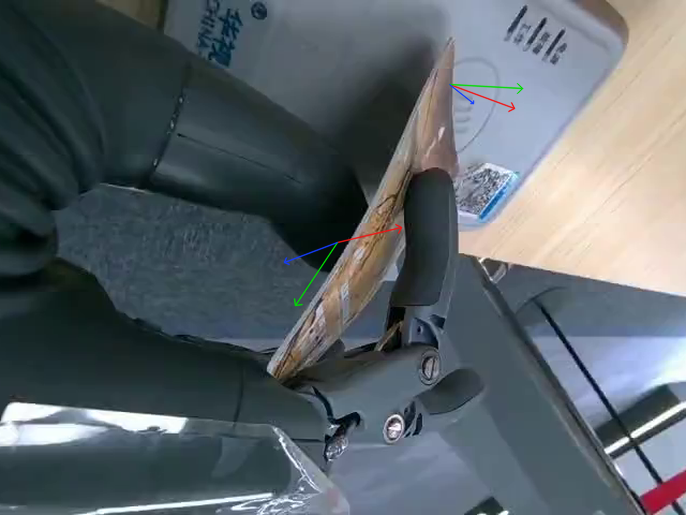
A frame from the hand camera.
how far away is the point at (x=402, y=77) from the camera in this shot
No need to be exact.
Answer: Looks like 12 cm.
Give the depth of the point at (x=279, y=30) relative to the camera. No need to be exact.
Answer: 10 cm or so.
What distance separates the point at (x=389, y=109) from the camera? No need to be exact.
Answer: Roughly 13 cm.
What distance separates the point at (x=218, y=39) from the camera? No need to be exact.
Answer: Roughly 10 cm from the viewpoint.
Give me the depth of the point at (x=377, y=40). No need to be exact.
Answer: The camera is 11 cm from the point at (x=377, y=40).
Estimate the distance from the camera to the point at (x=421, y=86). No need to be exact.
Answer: About 12 cm.
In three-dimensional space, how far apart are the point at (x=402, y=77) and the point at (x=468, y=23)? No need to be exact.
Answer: My estimate is 2 cm.
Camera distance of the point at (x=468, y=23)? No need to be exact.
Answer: I'd estimate 11 cm.
